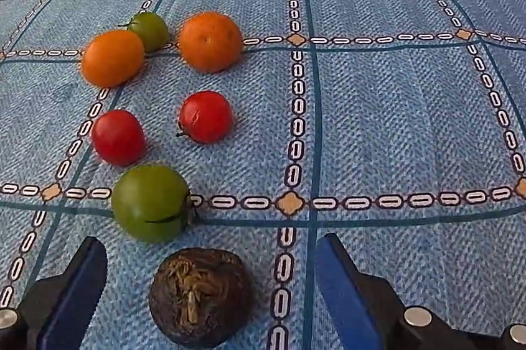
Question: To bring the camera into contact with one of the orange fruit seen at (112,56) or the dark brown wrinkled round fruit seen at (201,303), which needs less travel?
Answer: the dark brown wrinkled round fruit

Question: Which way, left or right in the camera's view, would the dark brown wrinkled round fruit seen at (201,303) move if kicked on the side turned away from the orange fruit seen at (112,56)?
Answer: left

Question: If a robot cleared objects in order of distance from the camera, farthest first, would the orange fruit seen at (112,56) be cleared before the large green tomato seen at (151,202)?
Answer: yes

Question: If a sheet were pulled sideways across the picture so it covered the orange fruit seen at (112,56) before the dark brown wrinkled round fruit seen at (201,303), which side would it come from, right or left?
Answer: left

